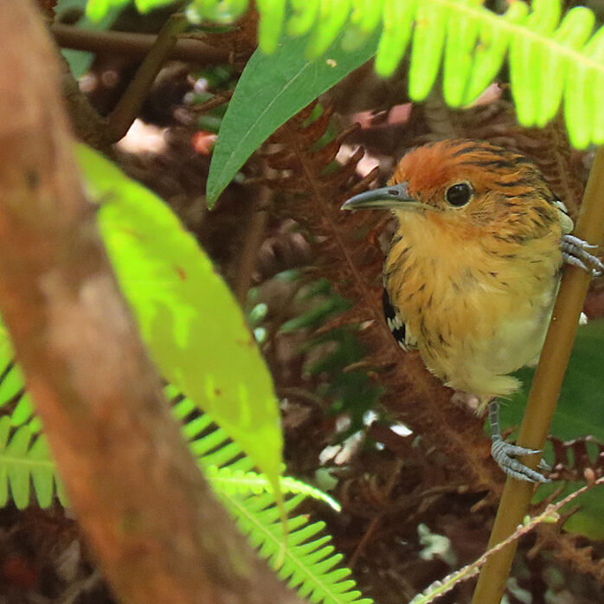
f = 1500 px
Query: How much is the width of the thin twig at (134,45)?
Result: 0.6 centimeters
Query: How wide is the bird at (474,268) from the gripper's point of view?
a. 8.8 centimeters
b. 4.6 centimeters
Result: b
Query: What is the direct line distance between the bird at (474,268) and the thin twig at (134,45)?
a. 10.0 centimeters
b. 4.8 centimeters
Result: a
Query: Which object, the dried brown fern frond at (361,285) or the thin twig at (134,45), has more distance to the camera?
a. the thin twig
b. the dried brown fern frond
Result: a
